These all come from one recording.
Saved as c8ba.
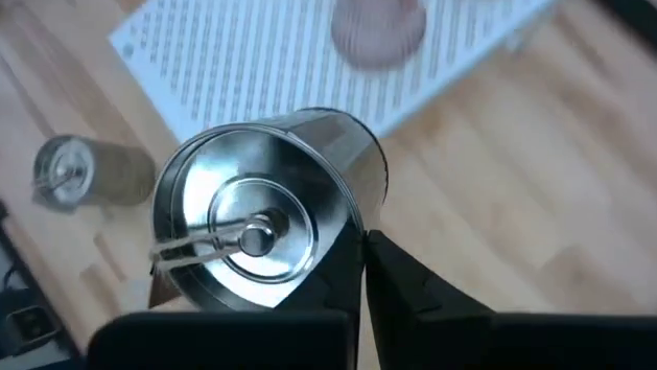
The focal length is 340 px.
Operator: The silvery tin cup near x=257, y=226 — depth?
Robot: 4.6 inches.
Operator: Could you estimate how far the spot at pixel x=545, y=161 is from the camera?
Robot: 13.9 inches.
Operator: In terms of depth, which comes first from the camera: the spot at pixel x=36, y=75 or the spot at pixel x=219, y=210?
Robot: The spot at pixel x=219, y=210.
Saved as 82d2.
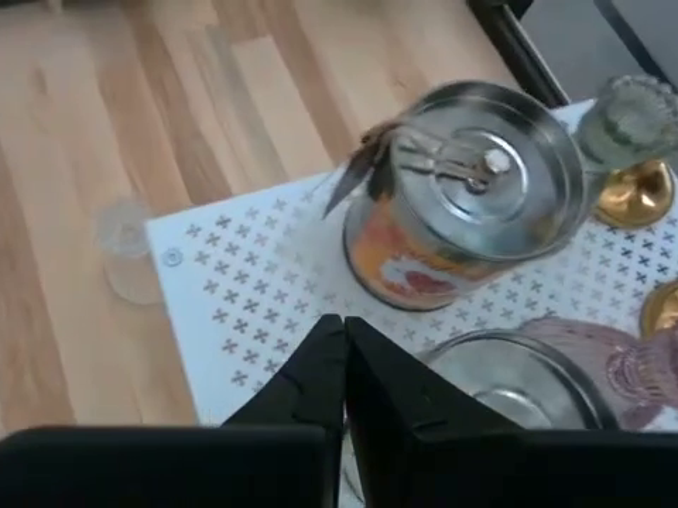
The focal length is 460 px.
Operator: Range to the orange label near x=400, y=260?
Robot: 7.6 inches.
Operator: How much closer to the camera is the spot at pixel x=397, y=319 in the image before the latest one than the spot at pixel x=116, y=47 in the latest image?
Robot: 14.1 inches.
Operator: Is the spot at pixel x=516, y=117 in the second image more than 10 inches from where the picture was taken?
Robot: No.
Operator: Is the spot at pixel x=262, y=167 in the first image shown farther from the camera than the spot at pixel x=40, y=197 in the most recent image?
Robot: No.
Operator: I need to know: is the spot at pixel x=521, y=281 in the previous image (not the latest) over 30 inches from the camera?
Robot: No.
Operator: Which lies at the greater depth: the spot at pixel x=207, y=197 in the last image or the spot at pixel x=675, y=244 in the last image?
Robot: The spot at pixel x=207, y=197 in the last image.
